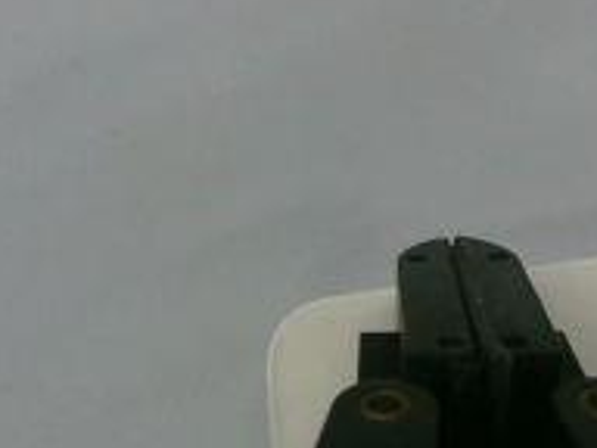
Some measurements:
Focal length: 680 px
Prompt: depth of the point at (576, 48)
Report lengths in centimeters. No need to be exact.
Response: 14

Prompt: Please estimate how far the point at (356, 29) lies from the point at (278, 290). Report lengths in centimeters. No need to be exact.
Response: 6

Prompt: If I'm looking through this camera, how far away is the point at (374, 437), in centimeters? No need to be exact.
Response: 7

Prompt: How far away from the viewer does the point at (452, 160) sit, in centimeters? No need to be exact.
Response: 15

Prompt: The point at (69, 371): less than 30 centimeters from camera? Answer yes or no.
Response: yes

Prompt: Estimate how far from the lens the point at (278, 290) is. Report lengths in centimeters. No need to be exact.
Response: 15

